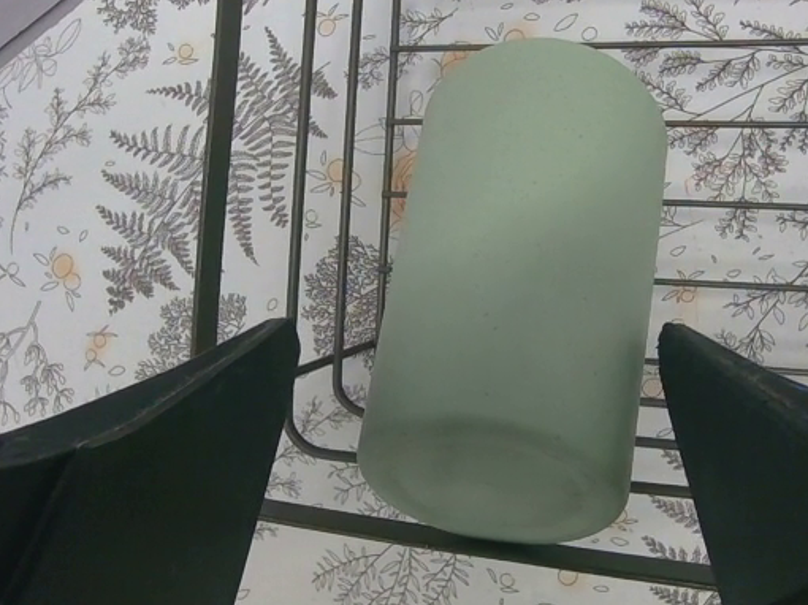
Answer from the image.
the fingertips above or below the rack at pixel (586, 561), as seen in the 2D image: Above.
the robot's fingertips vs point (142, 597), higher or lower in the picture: Higher.
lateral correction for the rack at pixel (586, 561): Right 1.1 inches.
